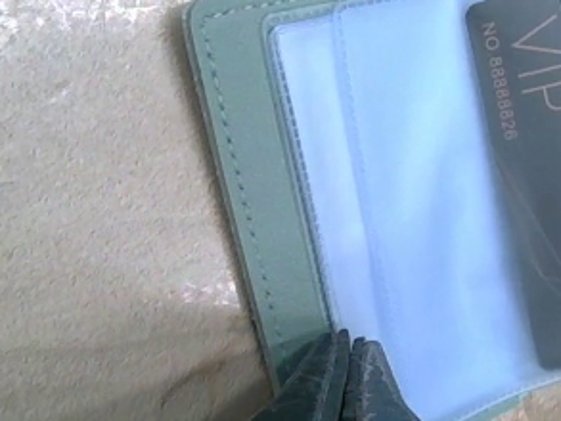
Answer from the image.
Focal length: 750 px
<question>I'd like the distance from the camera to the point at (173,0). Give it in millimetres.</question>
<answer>132 millimetres</answer>
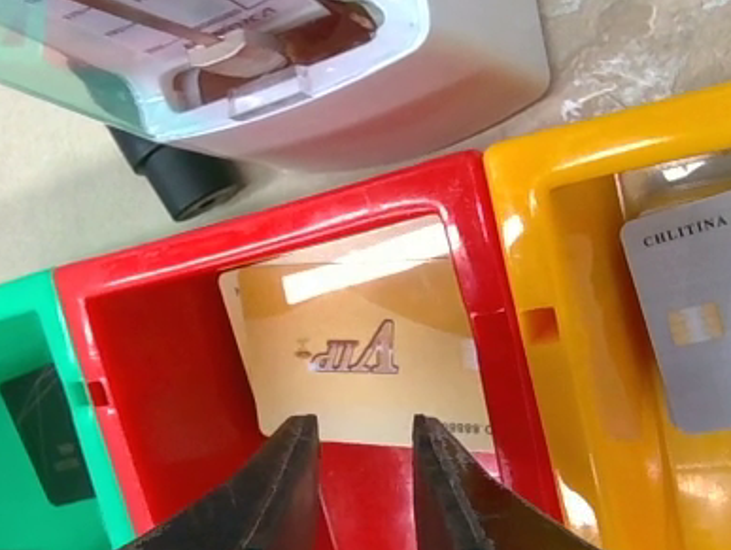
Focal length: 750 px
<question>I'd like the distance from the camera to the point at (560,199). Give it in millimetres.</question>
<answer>141 millimetres</answer>
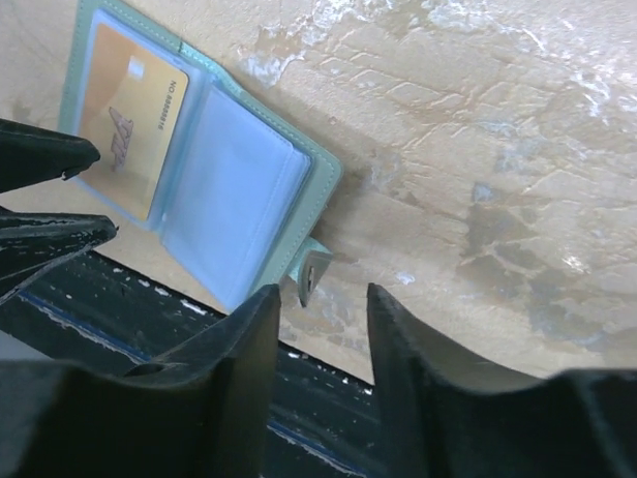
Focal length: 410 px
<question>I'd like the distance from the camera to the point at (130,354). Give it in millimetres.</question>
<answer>280 millimetres</answer>
